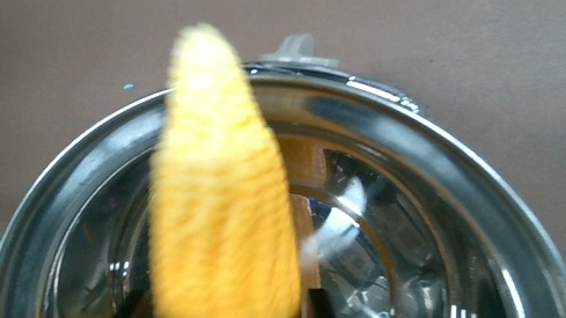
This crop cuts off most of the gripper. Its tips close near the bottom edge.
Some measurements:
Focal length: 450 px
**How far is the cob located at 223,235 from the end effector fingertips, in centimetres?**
roughly 3 centimetres

